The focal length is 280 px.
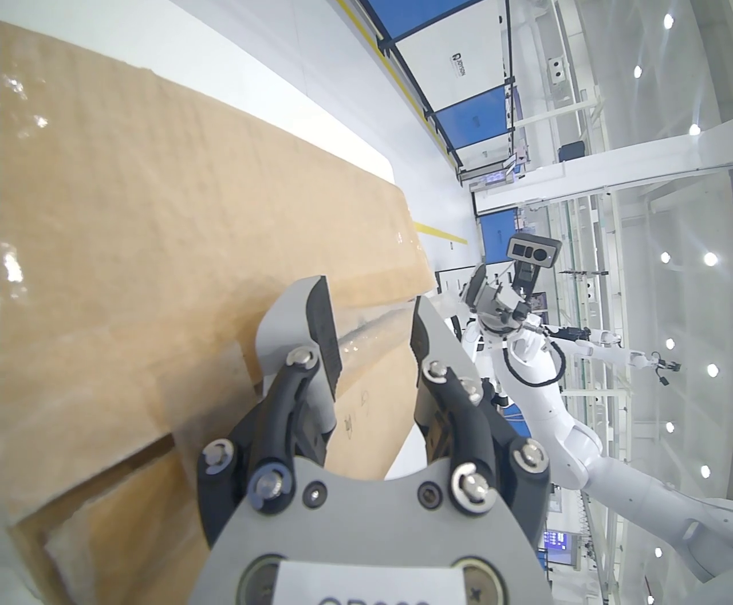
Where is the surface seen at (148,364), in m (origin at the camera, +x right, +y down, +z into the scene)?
(-0.064, 0.017, 0.074)

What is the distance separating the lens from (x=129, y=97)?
3.24 inches

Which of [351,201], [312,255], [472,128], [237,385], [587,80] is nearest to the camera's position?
[237,385]

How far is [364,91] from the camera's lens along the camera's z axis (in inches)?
81.14

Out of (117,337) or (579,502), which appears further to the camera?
(579,502)

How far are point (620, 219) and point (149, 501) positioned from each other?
802.5 cm

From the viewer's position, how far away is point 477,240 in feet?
21.074

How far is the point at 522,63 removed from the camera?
5000 millimetres

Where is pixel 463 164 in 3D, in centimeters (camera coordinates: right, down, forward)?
(174.9, -270.4, 529.9)

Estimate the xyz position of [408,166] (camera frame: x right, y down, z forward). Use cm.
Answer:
(35.1, -141.0, 280.9)

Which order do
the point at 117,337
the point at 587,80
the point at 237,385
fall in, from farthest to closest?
the point at 587,80 > the point at 237,385 > the point at 117,337

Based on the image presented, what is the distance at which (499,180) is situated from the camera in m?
5.996

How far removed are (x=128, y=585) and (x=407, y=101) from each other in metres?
3.653

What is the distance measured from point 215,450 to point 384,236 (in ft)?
0.635

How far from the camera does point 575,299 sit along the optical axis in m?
6.185

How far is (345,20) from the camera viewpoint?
1856 mm

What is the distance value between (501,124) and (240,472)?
5.134 m

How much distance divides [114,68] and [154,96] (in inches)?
0.51

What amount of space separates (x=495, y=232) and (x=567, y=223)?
1594 millimetres

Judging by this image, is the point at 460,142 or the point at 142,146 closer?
the point at 142,146

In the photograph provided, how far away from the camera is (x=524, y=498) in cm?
6.1

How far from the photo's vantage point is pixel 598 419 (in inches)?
240.22

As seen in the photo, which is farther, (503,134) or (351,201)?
(503,134)
